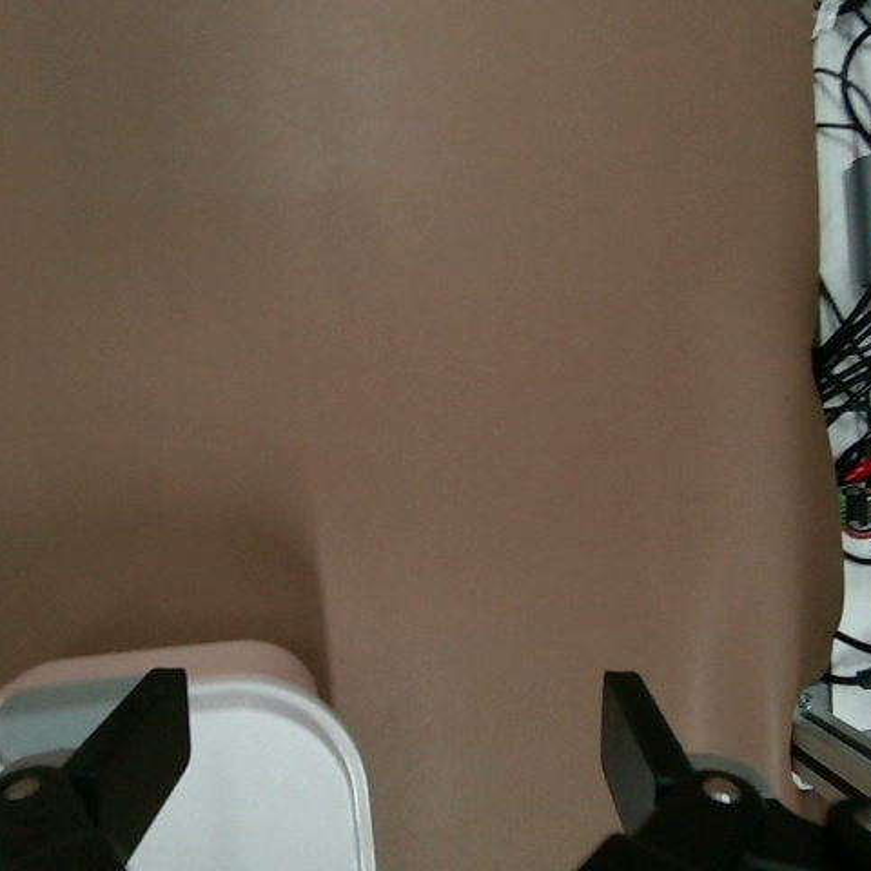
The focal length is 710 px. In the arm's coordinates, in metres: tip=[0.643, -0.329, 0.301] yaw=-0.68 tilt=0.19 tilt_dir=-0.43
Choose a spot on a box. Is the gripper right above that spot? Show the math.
Box: pixel (227, 781)
Going straight down, the gripper lands at: (339, 522)
Gap right in the picture: about -0.058 m
Gap up in the picture: about -0.089 m
Picture right, in the arm's axes = (cos(yaw), sin(yaw)) = (cos(-0.68), sin(-0.68)) = (0.778, -0.629)
Picture up, in the arm's axes = (-sin(yaw), cos(yaw)) = (0.629, 0.778)
Move = gap right * picture right + gap up * picture up = -0.058 * (0.778, -0.629) + (-0.089) * (0.629, 0.778) = (-0.101, -0.033) m
New position = tip + move = (0.643, -0.329) + (-0.101, -0.033) = (0.542, -0.362) m
Length of the move = sqrt((-0.101)^2 + (-0.033)^2) = 0.106 m
Lined up (within 0.02 m)? 0.106 >= 0.02, so no
